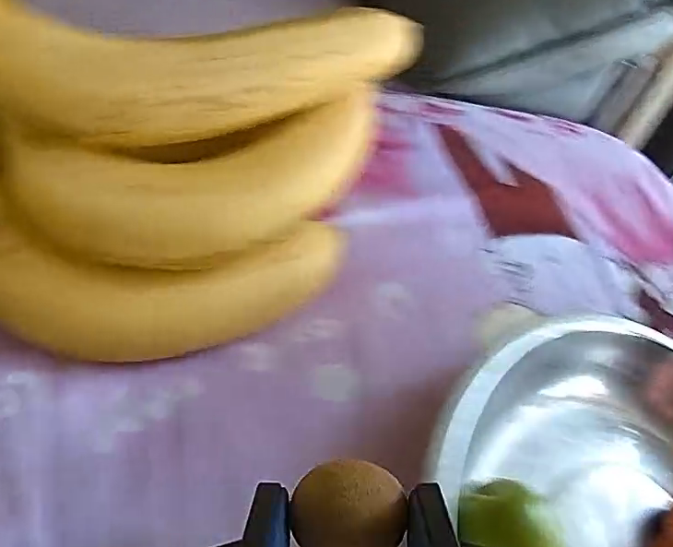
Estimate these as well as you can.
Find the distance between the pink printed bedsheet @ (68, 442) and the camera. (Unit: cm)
17.1
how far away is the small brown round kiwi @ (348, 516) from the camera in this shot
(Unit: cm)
10.6
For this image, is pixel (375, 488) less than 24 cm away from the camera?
Yep.
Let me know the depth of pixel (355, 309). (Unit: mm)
250
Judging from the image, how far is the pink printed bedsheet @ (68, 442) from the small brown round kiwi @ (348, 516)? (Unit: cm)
11.4
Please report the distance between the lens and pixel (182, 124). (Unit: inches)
7.0
